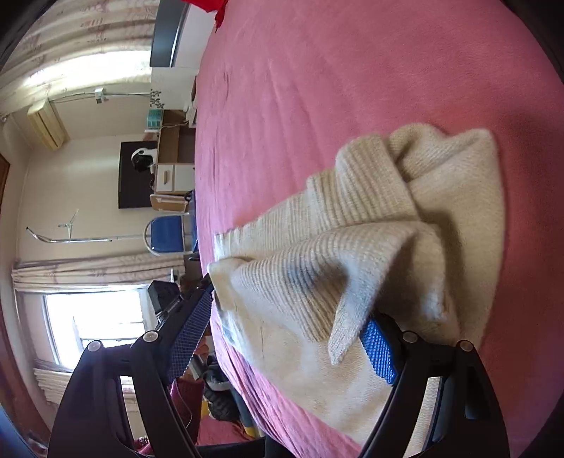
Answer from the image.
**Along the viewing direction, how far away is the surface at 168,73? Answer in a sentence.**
The distance from the camera to the surface at 168,73 is 47.7 inches.

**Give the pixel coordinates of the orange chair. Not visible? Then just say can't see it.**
can't see it

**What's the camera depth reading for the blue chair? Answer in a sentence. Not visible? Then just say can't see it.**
The blue chair has a depth from the camera of 60.0 inches.

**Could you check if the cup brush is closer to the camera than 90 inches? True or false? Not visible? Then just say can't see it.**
can't see it

